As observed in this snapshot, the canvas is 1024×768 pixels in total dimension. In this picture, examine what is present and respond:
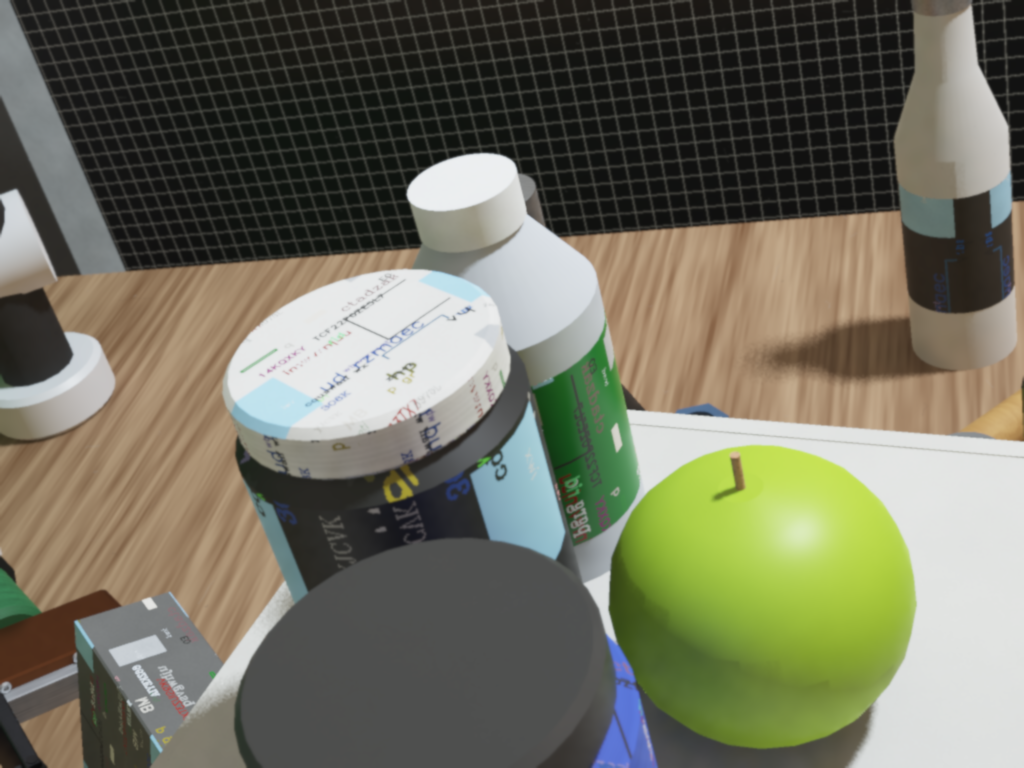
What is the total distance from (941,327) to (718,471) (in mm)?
542

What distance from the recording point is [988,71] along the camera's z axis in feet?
3.98

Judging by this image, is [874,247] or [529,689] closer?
[529,689]

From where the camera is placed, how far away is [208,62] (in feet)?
4.48

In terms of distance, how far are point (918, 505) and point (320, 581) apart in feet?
0.62

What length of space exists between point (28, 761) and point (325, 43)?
84.5 cm

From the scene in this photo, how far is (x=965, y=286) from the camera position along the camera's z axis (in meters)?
0.85

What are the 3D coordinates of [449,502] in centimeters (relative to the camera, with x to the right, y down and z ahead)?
(-1.4, 2.7, 34.7)

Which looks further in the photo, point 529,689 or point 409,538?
point 409,538

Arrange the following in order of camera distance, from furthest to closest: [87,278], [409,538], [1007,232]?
[87,278]
[1007,232]
[409,538]

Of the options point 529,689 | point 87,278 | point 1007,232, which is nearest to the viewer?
point 529,689

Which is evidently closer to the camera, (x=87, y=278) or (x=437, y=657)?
(x=437, y=657)

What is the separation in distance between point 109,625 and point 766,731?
0.994 ft

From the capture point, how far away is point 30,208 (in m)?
3.15

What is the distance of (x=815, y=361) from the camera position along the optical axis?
0.93 meters

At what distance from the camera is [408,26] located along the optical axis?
1301 mm

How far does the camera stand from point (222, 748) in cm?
43.4

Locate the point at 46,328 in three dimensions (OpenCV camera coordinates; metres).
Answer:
(-0.316, -0.038, 1.035)

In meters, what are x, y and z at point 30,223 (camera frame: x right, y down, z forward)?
(-0.316, -0.105, 1.002)

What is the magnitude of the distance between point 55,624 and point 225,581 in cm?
20.0

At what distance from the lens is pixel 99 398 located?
106.0cm

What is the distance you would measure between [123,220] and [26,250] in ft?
1.69

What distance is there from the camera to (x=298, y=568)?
366 mm
